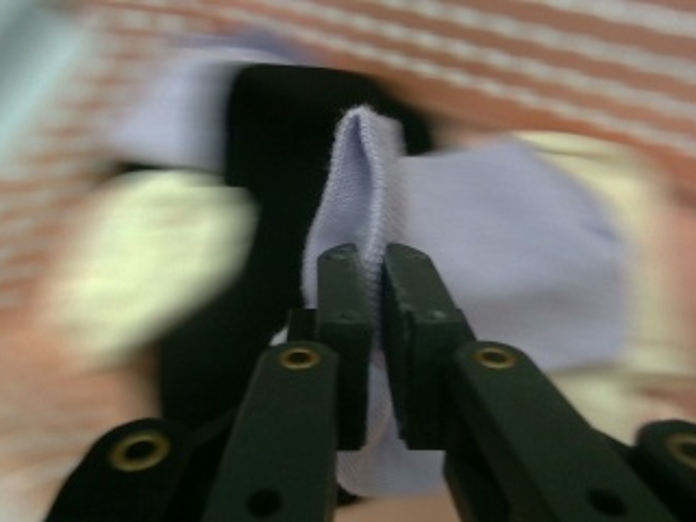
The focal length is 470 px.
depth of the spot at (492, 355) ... 7.4 cm.
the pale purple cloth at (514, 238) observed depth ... 17.4 cm.
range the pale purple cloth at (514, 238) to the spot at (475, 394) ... 11.9 cm.
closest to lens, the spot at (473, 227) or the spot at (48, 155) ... The spot at (473, 227).
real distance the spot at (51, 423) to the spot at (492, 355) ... 19.9 cm.
